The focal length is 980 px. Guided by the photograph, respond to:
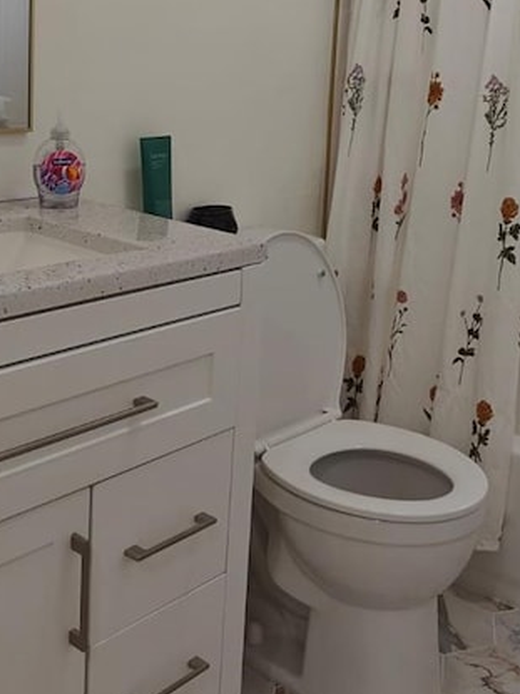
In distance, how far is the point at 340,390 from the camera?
217cm

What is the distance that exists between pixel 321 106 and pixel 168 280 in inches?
43.3

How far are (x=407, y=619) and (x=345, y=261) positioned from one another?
2.72 feet

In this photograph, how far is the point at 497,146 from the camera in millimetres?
2051

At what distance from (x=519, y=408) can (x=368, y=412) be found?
348 millimetres

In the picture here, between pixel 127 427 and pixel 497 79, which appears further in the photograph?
pixel 497 79

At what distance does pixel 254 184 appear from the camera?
218 centimetres

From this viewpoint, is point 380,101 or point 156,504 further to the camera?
point 380,101

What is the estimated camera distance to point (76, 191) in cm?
163

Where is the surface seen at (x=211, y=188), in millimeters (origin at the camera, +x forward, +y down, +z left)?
(2072, -340, 104)

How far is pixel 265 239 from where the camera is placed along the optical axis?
1.80 meters

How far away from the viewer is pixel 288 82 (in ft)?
7.18

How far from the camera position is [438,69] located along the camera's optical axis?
2.10m

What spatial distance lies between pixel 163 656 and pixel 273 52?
49.8 inches

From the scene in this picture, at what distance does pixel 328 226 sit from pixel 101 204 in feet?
2.45

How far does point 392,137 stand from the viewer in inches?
86.5

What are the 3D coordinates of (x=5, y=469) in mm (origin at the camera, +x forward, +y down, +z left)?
(1213, 145, 307)

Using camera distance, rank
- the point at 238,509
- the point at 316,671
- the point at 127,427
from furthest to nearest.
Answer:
the point at 316,671, the point at 238,509, the point at 127,427

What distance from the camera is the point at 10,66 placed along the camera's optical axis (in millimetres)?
1607

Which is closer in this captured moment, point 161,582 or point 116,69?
point 161,582

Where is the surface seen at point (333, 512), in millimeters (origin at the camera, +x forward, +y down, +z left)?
(1782, 287, -129)

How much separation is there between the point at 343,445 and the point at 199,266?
0.75m

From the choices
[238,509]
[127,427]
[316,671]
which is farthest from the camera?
[316,671]
